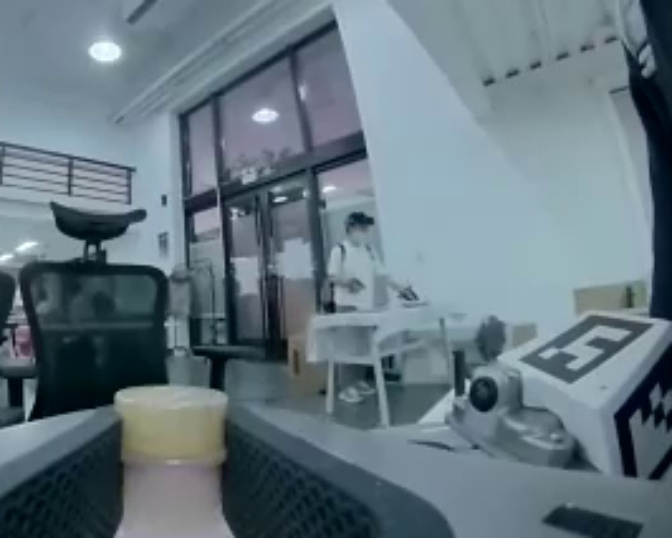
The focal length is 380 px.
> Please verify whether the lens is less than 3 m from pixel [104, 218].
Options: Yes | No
Yes
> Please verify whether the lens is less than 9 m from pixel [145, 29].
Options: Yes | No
Yes
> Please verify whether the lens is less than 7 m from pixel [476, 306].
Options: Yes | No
Yes
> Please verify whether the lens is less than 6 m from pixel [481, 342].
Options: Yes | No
Yes
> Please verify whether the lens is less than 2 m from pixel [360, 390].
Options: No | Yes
No
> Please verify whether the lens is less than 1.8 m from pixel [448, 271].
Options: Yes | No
No
